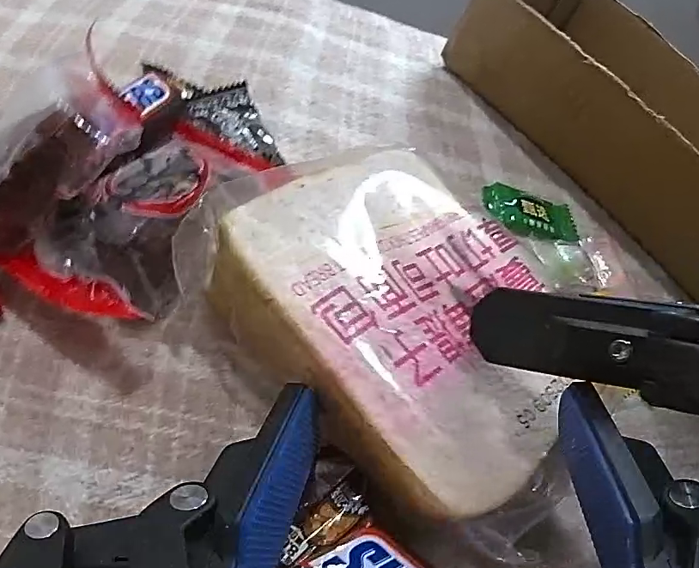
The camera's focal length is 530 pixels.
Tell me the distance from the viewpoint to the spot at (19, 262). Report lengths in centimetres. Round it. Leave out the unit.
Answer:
12
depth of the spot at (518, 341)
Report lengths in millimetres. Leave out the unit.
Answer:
112
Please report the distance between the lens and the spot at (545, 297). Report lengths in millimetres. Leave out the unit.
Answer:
109
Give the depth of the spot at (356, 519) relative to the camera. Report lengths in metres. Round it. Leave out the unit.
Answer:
0.11
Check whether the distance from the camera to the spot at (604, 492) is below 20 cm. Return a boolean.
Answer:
True
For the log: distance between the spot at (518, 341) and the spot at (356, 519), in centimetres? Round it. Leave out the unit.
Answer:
6
